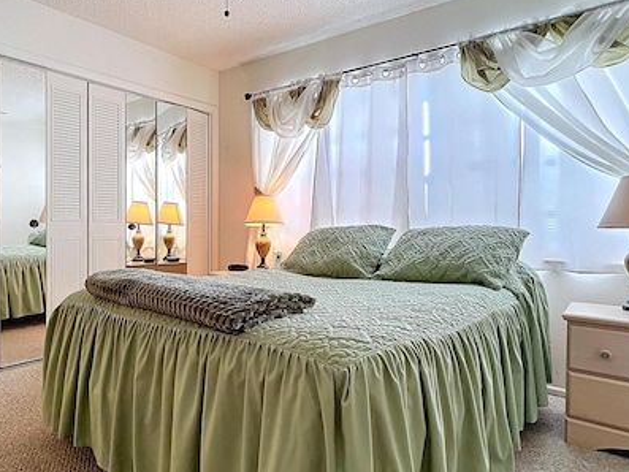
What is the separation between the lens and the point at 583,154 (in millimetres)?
2603

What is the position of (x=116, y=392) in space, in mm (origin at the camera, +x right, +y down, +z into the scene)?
(-734, 572, 1615)

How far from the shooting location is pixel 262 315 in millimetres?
1354

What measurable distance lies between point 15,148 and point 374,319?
273 centimetres

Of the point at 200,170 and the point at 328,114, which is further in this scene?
the point at 200,170

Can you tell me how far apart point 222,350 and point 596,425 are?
1.75 metres

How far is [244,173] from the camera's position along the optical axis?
4.19 m

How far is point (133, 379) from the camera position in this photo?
1.56 m

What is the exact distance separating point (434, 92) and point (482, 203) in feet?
2.67

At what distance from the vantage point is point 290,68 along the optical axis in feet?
12.7

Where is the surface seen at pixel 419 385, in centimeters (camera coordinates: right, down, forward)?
(27, 40, 126)

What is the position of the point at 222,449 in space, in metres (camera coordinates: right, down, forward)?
(-0.26, 0.59, 1.26)

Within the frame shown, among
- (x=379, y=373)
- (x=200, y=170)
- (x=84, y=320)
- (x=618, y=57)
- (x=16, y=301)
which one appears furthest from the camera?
(x=200, y=170)

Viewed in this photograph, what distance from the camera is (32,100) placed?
9.58 feet

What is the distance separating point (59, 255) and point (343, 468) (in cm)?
286

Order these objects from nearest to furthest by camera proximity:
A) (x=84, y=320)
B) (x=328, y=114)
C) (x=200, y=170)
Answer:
(x=84, y=320) < (x=328, y=114) < (x=200, y=170)

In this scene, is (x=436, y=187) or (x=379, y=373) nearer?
(x=379, y=373)

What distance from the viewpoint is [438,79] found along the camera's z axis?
3.09 meters

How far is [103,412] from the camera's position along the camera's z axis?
1.68m

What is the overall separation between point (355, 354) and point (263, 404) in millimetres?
276

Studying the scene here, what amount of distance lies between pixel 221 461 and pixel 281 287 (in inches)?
40.6

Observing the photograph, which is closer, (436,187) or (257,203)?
(436,187)

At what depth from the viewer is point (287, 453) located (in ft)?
3.58
